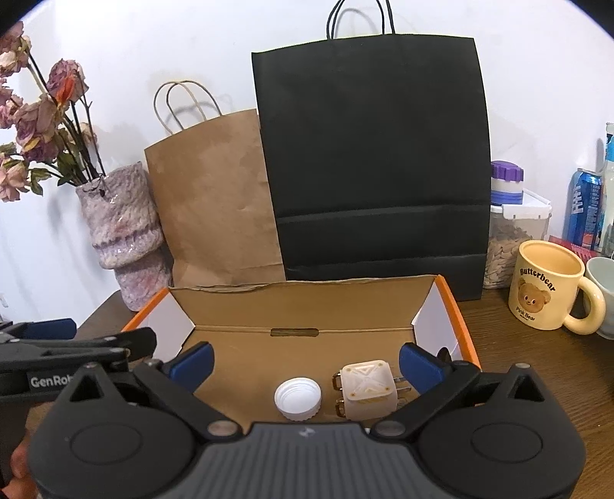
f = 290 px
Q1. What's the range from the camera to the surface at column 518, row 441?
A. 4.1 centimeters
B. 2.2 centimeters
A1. A

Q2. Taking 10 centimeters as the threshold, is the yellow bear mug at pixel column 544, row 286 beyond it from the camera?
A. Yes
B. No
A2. A

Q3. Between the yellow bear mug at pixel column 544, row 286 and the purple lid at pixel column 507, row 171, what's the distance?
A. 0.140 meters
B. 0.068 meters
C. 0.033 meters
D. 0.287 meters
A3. A

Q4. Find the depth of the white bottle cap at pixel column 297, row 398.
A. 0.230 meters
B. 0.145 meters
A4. A

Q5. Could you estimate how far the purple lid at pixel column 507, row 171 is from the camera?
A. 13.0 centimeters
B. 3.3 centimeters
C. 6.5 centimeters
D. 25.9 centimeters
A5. D

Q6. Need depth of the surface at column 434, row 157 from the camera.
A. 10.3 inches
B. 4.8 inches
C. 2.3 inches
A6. A

